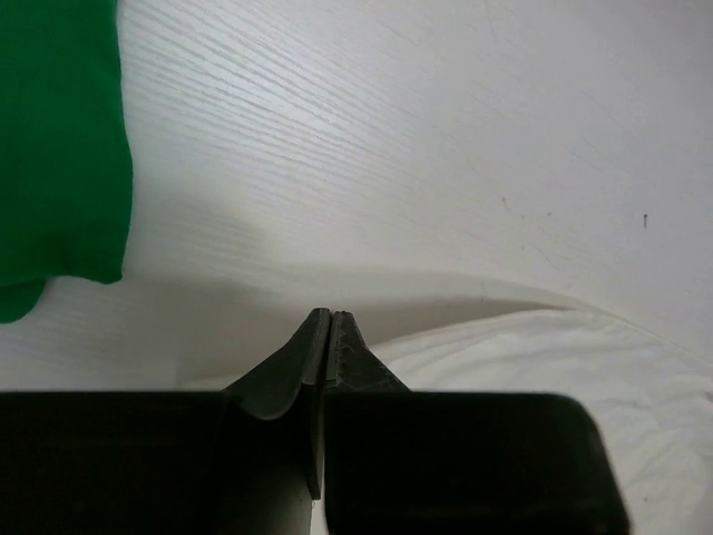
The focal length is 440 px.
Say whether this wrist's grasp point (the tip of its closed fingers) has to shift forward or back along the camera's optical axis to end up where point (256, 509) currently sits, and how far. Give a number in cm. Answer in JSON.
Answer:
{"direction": "back", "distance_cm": 9.7}

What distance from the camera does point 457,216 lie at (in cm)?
24.3

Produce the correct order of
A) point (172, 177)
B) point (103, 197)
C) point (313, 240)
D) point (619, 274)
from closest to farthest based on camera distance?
point (103, 197) < point (172, 177) < point (313, 240) < point (619, 274)

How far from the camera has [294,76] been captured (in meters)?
0.194

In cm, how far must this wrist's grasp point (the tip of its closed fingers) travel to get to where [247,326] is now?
8.0

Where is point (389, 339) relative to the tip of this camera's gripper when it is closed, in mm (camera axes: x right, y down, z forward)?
(29, 21, 98)

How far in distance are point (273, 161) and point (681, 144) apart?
278 millimetres

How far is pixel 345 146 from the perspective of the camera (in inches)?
8.29

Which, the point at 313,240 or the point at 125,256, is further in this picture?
the point at 313,240

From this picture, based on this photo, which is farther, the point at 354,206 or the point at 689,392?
the point at 689,392

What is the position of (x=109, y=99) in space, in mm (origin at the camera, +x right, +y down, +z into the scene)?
(-86, -62, 156)

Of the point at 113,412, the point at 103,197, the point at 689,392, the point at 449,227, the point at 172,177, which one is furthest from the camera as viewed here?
the point at 689,392

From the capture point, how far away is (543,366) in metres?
0.297

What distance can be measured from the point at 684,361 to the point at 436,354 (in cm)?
24.5

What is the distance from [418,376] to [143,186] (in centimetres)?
17.9

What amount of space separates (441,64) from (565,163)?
10.2 centimetres

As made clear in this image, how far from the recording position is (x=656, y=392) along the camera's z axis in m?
0.353

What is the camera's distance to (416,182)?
229 mm

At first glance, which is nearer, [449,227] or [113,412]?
[113,412]

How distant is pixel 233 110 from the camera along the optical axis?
18.8cm

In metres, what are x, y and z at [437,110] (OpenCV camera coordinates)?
(0.046, -0.082, 0.223)

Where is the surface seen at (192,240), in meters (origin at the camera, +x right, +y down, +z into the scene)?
(-0.070, -0.014, 0.196)

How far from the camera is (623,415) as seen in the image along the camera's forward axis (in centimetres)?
34.4

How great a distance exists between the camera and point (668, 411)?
0.366 m

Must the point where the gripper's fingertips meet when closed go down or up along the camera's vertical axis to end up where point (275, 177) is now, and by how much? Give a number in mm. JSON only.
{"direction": "up", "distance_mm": 60}

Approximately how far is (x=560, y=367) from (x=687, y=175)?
161 millimetres

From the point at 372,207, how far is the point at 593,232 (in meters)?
0.159
